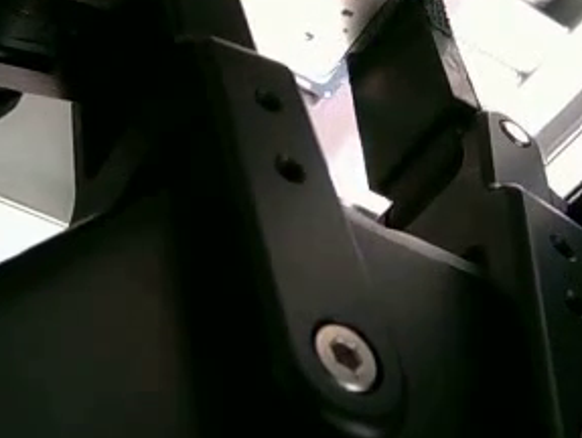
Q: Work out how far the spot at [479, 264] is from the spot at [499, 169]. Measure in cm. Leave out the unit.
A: 1.9
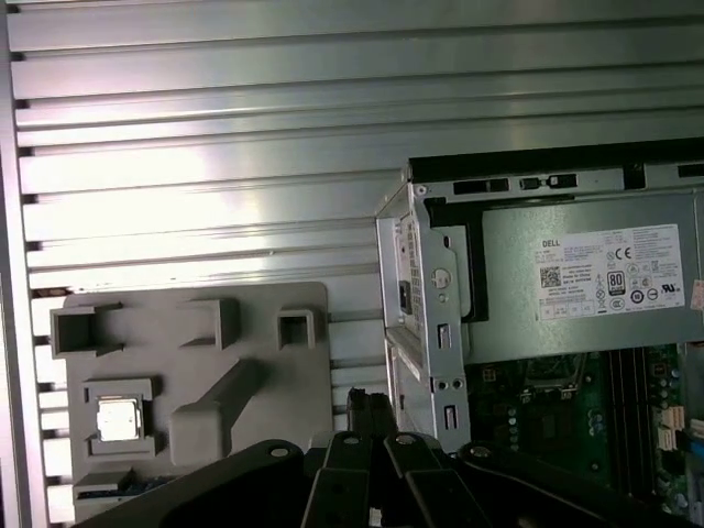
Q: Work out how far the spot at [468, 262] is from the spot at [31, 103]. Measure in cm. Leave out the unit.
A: 38.7
